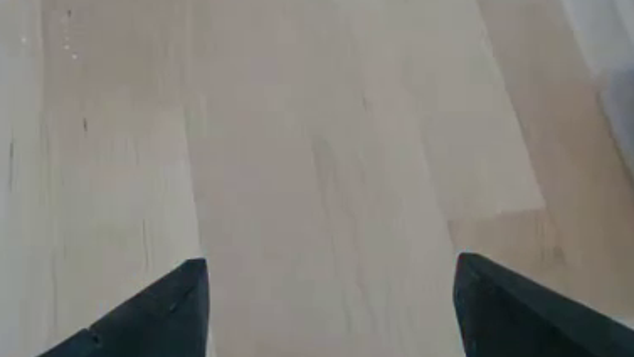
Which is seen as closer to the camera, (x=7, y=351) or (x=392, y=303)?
(x=7, y=351)

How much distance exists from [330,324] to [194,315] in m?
0.099

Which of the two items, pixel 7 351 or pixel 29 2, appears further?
pixel 29 2

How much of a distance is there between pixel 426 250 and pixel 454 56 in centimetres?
9.1

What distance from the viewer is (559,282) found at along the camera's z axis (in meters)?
0.213

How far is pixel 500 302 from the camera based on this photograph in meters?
0.089

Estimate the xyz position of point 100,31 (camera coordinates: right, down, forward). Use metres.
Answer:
(-0.080, -0.054, 0.197)

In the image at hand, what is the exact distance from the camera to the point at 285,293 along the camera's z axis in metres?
0.179

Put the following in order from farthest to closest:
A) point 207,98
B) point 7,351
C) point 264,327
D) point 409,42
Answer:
point 409,42 → point 207,98 → point 264,327 → point 7,351

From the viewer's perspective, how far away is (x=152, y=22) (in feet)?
0.674

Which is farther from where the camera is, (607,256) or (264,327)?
(607,256)

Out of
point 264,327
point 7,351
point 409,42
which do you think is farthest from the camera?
point 409,42

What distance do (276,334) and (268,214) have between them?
4.1 cm

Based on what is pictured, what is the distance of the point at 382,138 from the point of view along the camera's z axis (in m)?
0.215

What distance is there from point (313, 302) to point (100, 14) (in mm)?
131

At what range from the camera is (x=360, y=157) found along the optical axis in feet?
0.685

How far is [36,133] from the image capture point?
0.574ft

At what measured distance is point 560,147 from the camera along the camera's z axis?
24.0 cm

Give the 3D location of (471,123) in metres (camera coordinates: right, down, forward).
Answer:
(0.063, -0.022, 0.231)

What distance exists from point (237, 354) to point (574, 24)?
0.731 feet

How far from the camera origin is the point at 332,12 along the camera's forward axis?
0.763 feet

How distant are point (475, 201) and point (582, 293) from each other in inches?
2.11

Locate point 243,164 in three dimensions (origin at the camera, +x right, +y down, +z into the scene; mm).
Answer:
(-27, -5, 193)
